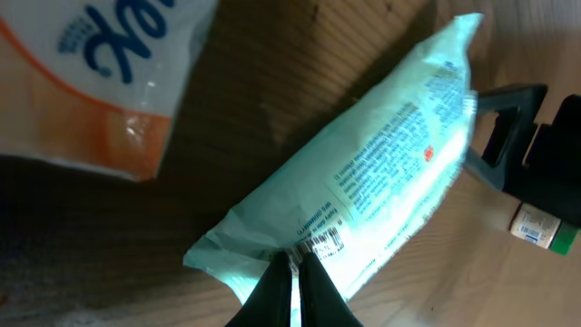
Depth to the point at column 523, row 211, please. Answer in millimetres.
528 millimetres
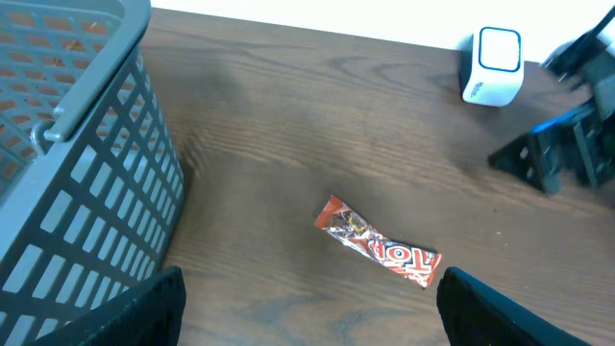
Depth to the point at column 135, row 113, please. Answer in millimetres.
280 millimetres
